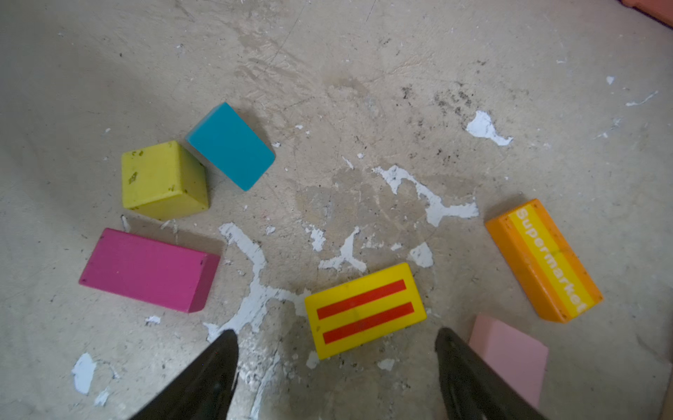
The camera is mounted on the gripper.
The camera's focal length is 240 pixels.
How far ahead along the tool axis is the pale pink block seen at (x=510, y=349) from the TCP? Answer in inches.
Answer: About 0.5 in along the axis.
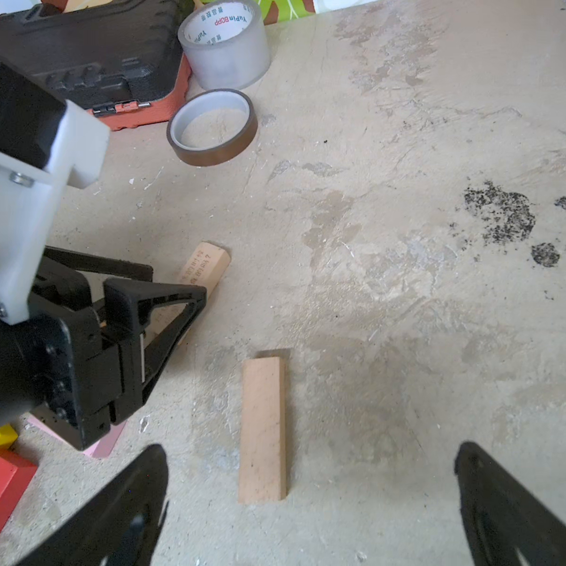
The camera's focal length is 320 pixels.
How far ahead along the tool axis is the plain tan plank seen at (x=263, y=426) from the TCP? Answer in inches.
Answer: About 2.9 in along the axis.
